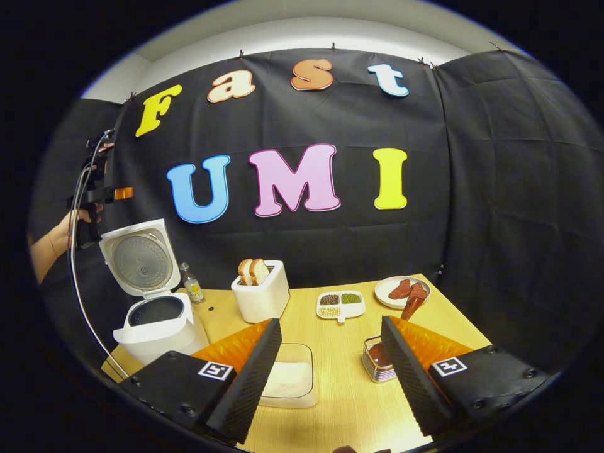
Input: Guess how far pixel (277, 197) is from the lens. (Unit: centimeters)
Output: 83.0 centimeters.
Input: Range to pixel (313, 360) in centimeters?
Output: 40.3 centimeters.
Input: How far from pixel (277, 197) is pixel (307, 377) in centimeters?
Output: 72.4 centimeters.
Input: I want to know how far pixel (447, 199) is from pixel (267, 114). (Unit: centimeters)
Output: 96.7 centimeters.
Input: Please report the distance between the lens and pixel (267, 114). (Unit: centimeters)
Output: 74.1 centimeters.
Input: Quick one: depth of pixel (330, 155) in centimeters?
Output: 78.4 centimeters.
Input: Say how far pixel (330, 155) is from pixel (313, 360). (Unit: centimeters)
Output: 81.2 centimeters.
